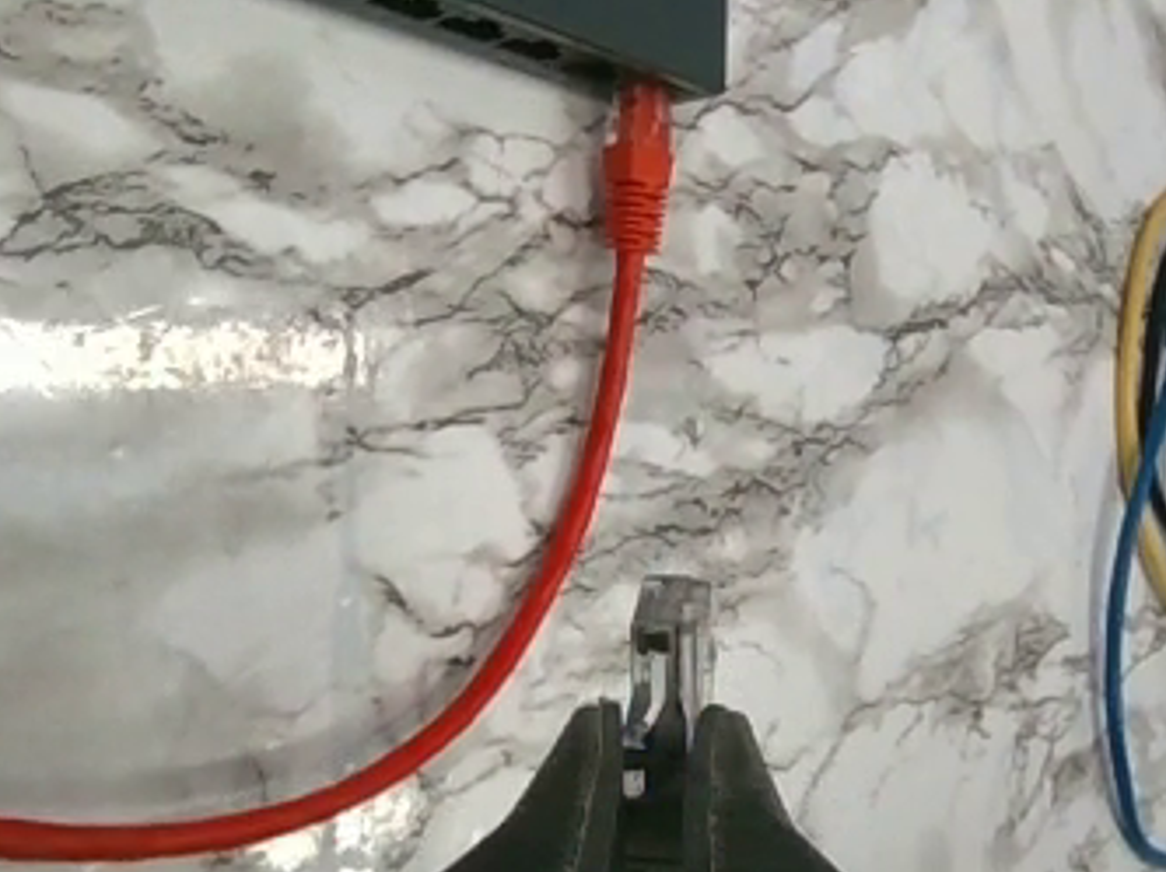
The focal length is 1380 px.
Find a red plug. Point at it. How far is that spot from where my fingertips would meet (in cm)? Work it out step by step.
Where the fingertips would meet: pixel (675, 747), depth: about 14.9 cm
Red plug: pixel (635, 162), depth: about 28.3 cm
Forward = object depth - fingertip depth = 28.3 - 14.9 = 13.4 cm
Right of the fingertips: about -1.4 cm
Down from the fingertips: about -10.4 cm
Straight-line distance = sqrt(forward^2 + right^2 + down^2) = sqrt(13.4^2 + (-1.4)^2 + (-10.4)^2) = 17.0 cm
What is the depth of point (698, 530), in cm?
32.6
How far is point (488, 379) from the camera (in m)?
0.28
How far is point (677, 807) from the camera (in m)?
0.11
